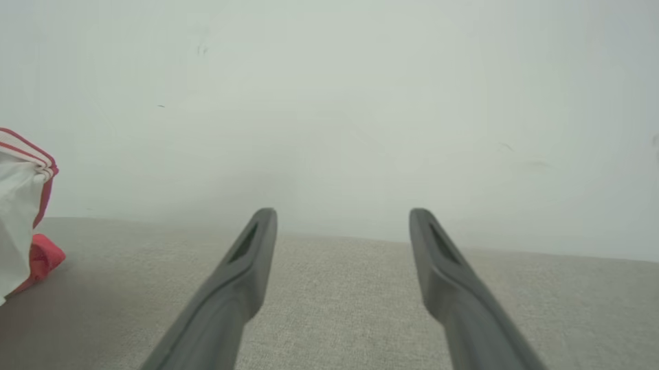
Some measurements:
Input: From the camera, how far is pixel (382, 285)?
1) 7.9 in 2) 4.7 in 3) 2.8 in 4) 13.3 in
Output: 4)
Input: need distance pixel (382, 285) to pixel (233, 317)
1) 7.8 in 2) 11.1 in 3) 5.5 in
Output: 2)
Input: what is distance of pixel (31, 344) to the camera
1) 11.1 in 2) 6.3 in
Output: 1)
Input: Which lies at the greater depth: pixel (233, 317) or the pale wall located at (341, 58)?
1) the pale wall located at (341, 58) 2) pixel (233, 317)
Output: 1)
